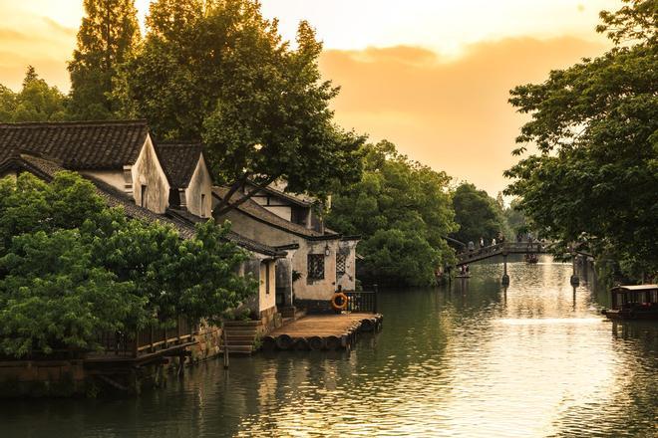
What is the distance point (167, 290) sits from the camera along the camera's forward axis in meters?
34.5

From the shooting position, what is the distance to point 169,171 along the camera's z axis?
179ft

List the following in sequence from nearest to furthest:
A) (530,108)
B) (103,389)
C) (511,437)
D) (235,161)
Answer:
1. (511,437)
2. (103,389)
3. (530,108)
4. (235,161)

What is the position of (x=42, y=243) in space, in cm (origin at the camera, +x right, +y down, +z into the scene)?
(-922, 79, 3294)

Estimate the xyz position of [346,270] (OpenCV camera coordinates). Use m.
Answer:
(1.17, 3.45, 68.75)

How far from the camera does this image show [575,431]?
95.3ft

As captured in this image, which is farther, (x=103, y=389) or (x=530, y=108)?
(x=530, y=108)

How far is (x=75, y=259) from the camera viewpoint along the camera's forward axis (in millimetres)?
32969

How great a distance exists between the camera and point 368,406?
33344 millimetres

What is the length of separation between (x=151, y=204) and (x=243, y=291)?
14083 millimetres

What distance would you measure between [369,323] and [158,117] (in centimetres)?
1836

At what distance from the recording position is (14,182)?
1416 inches

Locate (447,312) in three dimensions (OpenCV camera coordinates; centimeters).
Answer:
(869, 686, 7531)

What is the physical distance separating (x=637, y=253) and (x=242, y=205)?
29822 millimetres

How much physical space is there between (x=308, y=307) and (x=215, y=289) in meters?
26.6

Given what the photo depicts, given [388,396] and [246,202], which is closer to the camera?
[388,396]

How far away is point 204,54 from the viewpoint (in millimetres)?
62719

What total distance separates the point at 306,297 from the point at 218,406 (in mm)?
28466

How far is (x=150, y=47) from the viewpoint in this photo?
63.2 meters

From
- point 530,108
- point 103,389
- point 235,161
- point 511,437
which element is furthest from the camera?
point 235,161

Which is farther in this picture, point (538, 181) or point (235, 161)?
point (235, 161)

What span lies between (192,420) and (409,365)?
14766 millimetres

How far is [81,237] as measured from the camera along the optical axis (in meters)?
34.4
